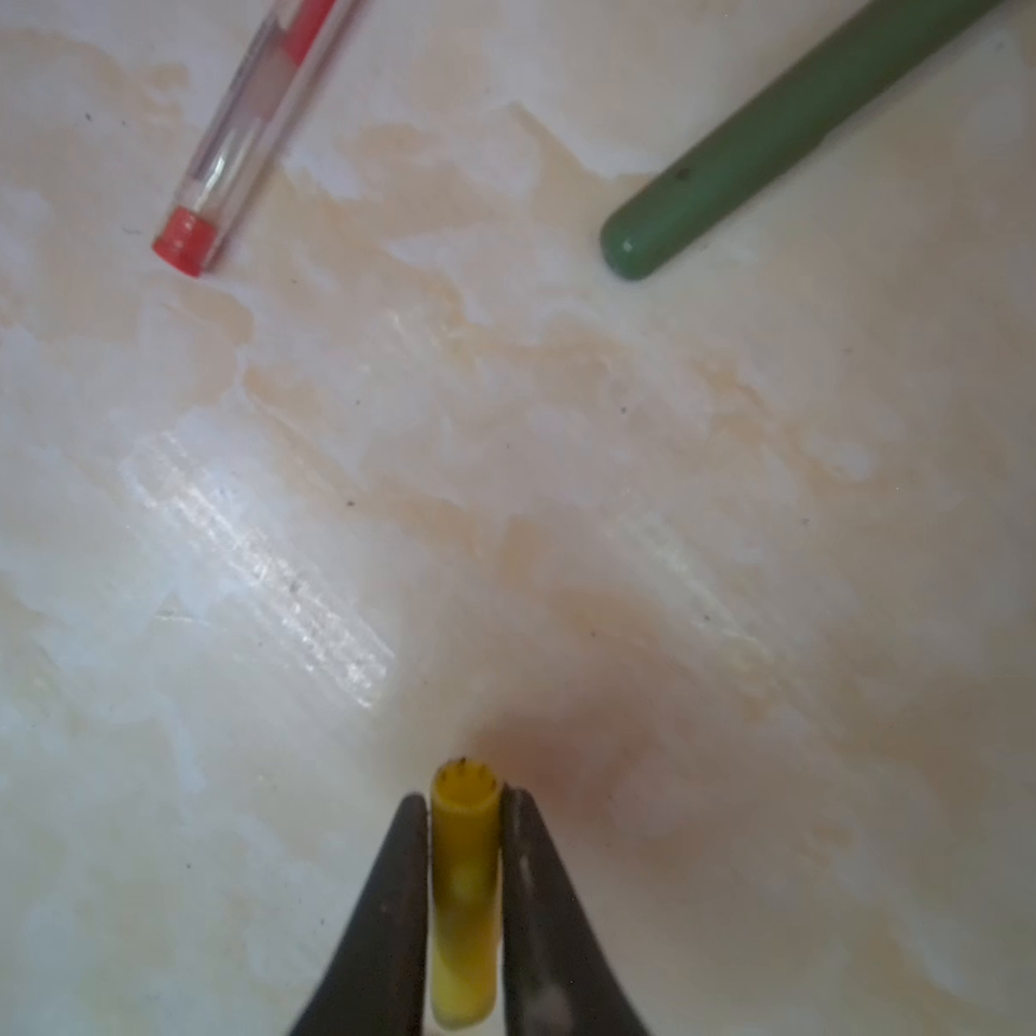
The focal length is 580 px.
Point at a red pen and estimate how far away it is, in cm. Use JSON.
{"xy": [273, 80], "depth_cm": 9.5}
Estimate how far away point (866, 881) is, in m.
0.10
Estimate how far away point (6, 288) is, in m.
0.10
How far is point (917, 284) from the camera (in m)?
0.09
